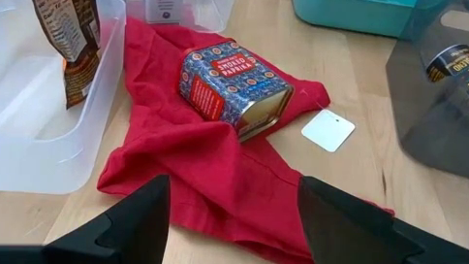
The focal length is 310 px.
After turning the image a quarter turn counterclockwise, would the white tag located at (x=328, y=129) sit above or below the packet located at (x=67, y=24)?
above
Scanning the photo from top to bottom, do you reach the packet located at (x=67, y=24) before the white tag located at (x=328, y=129)?
yes
If the packet located at (x=67, y=24) is struck on the side facing toward the white tag located at (x=328, y=129), which way does it get knocked from the camera's view, left or right?
left
